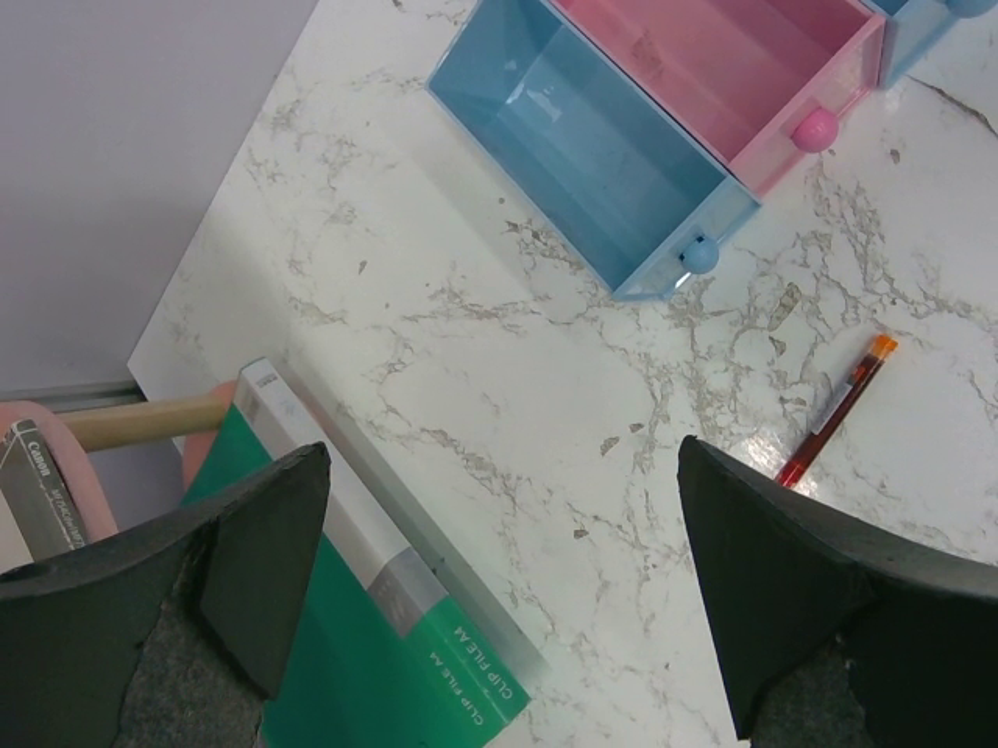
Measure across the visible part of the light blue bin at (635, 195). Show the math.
Real size ≈ 18.2 cm
Opposite edges: (464, 28), (707, 271)
Size in pixels = sqrt((707 - 464)^2 + (271 - 28)^2) = 344 px
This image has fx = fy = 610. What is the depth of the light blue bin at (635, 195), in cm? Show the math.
Distance from the camera = focal length * real size / size in pixels = 610 * 18.2 / 344 = 32.3 cm
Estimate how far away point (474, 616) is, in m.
0.43
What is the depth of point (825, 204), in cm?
30.8
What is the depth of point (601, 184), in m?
0.36
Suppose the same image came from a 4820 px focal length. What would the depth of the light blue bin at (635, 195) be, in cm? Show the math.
Distance from the camera = focal length * real size / size in pixels = 4820 * 18.2 / 344 = 255.0 cm
